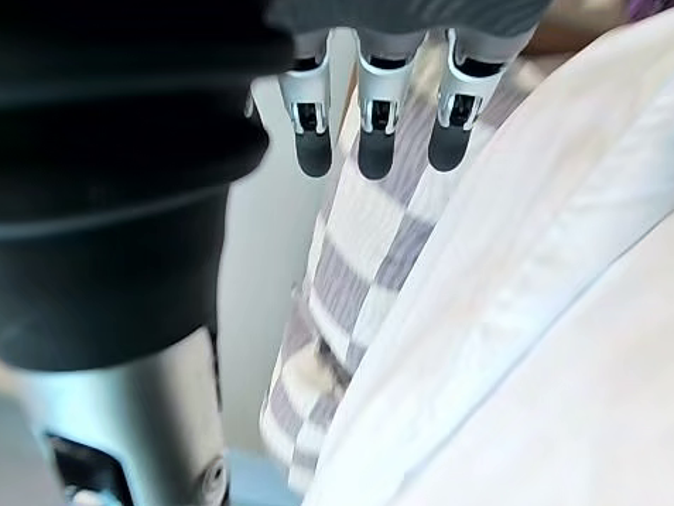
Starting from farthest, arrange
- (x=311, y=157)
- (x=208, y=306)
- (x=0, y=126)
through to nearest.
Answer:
(x=311, y=157) → (x=208, y=306) → (x=0, y=126)

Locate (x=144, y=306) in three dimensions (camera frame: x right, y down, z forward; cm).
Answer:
(-2.8, 0.8, 6.3)

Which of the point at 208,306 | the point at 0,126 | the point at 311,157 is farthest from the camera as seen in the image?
the point at 311,157

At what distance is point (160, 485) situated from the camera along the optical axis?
74 mm

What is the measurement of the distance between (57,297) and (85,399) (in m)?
0.02

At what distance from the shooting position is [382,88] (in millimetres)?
151

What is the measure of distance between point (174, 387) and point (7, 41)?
0.170 ft

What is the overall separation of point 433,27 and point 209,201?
0.05 meters

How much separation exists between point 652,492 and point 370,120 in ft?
0.64

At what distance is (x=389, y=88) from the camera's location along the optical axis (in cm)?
15.1

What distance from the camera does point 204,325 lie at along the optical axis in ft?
0.24

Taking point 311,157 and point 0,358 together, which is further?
point 311,157

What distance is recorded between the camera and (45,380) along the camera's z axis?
0.07 m

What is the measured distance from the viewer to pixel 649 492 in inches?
6.87

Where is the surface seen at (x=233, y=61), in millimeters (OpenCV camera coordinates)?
(-13, -24, 56)

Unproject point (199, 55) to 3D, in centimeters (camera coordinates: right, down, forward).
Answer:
(-1.6, -2.4, 5.3)

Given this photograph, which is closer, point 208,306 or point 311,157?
point 208,306

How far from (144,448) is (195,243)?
0.120 feet

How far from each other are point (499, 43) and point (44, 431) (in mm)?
125

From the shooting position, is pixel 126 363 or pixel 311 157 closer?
pixel 126 363

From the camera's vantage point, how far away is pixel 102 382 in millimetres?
65

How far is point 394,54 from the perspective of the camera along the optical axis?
0.427ft

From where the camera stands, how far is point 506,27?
81 millimetres
